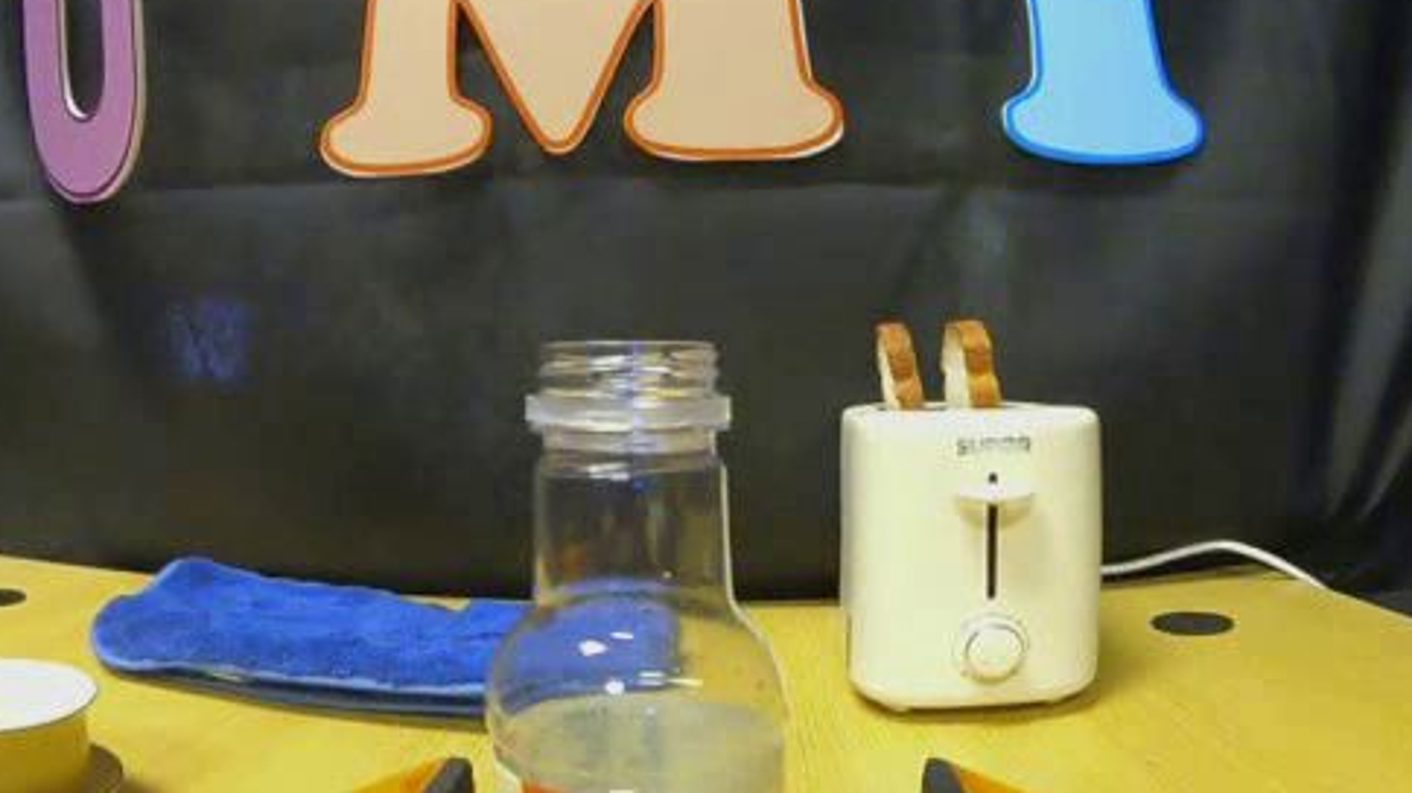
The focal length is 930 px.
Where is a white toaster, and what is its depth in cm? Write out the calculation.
Location: (967, 479)
Edges: (841, 556), (1098, 556)
Apparent span = 1098 - 841 = 257 px
Physical span ≈ 12.8 cm
Depth = focal length * physical span / apparent span = 930 * 12.8 / 257 = 46.3 cm
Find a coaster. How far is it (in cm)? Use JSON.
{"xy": [97, 771], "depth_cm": 27.9}
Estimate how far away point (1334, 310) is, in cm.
65.1
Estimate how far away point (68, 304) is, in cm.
61.5
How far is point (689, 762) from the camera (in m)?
0.160
